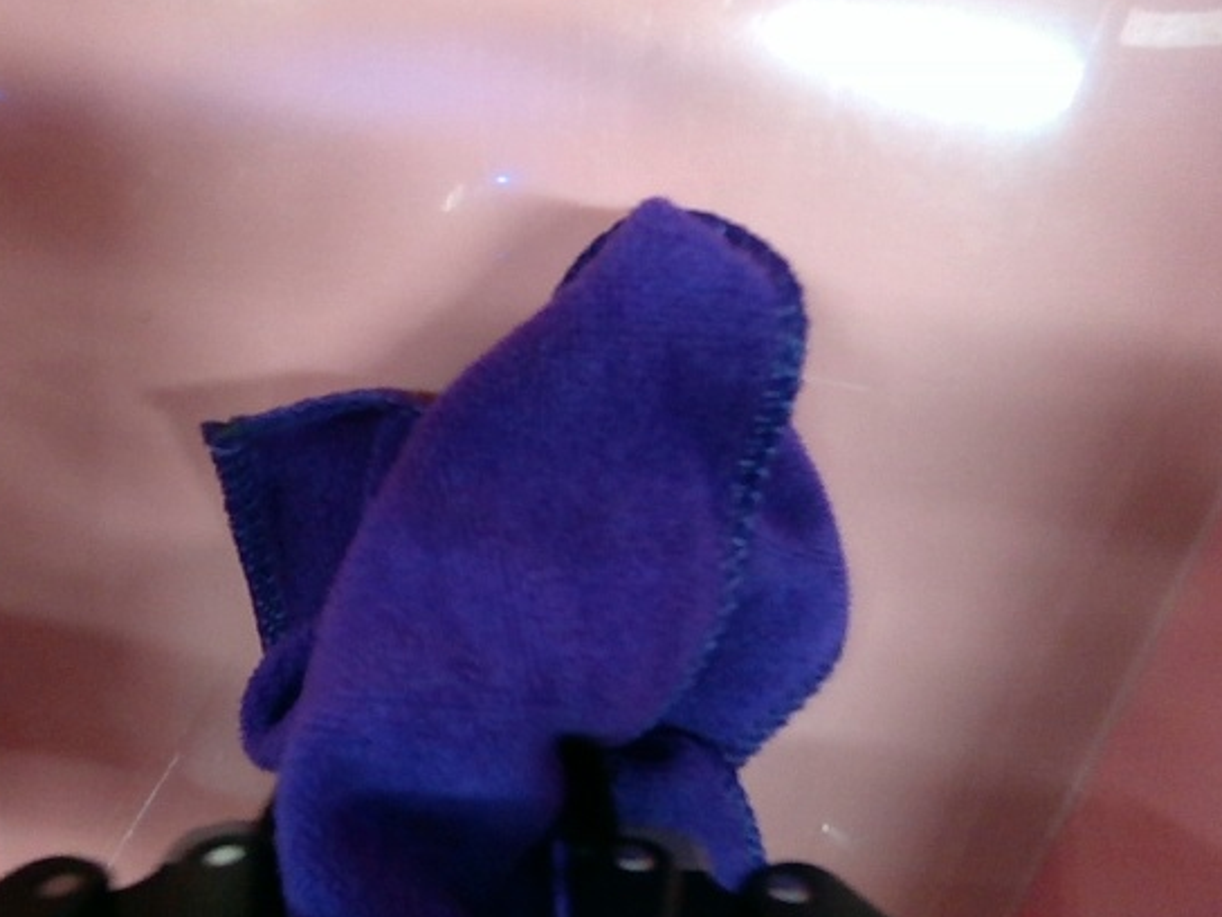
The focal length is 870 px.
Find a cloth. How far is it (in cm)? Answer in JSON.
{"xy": [582, 545], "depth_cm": 11.3}
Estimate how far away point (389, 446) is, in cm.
13.6
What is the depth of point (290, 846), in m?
0.104
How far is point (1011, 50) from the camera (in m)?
0.126
